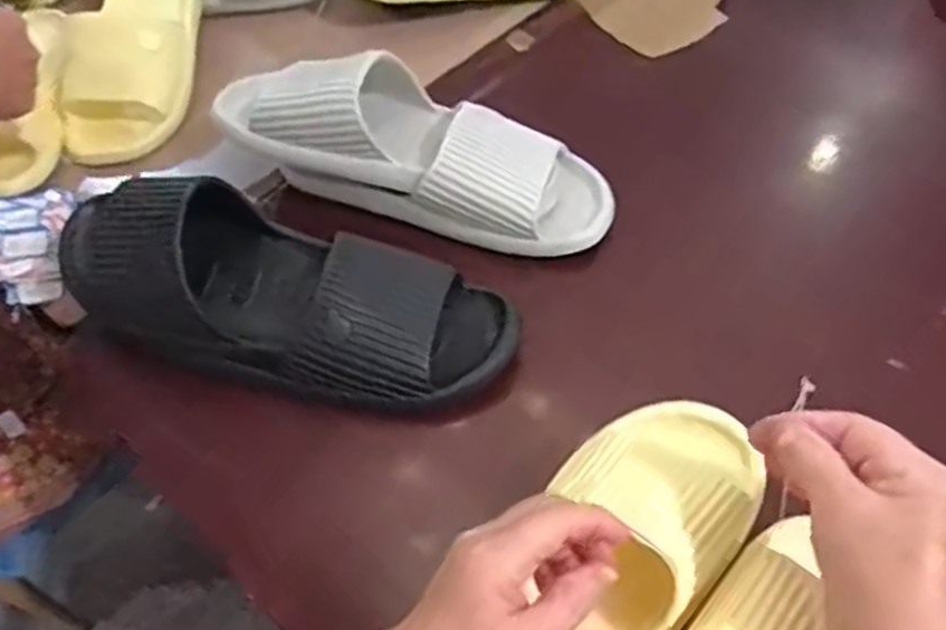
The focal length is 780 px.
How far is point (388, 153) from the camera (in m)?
0.562
